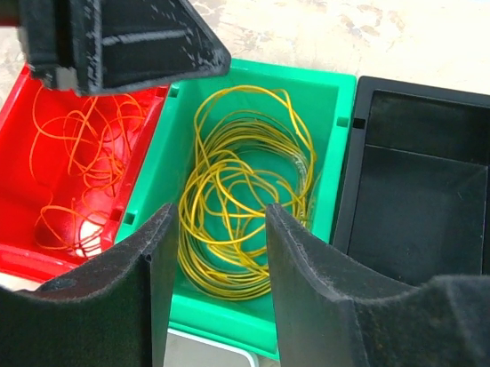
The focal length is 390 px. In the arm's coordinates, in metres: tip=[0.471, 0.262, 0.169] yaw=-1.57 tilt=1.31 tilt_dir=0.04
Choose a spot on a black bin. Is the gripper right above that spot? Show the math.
Black bin: pixel (457, 187)
Going straight down, the gripper lands at: (252, 269)
Error right in the image ≈ 0.154 m
Error up in the image ≈ 0.058 m
Image right, in the arm's axes = (cos(yaw), sin(yaw)) = (cos(-1.57), sin(-1.57)) = (0.001, -1.000)
Image up, in the arm's axes = (-sin(yaw), cos(yaw)) = (1.000, 0.001)
Move = error right × image right + error up × image up = 0.154 × (0.001, -1.000) + 0.058 × (1.000, 0.001) = (0.058, -0.154) m
Goal = tip + move = (0.471, 0.262) + (0.058, -0.154) = (0.529, 0.108) m
Distance to move = √(0.058² + (-0.154)²) = 0.165 m
Lined up (within 0.02 m)? 0.165 ≥ 0.02, so no
